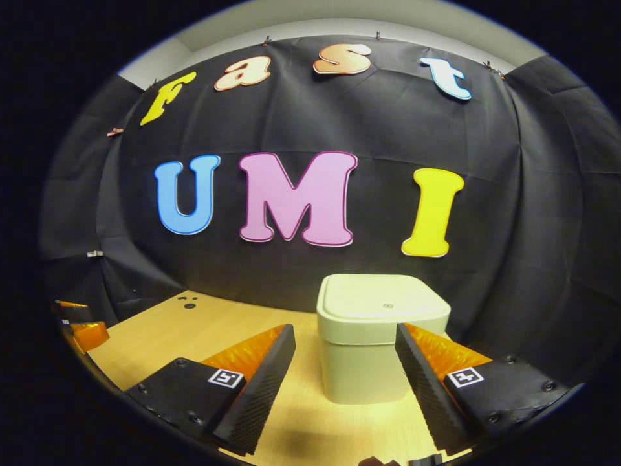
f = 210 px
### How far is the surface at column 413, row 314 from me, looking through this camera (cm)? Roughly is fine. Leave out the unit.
24

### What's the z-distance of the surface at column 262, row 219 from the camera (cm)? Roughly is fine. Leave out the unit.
63

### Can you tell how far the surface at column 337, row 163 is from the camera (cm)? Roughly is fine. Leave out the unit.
54

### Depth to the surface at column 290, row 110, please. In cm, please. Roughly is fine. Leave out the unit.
53

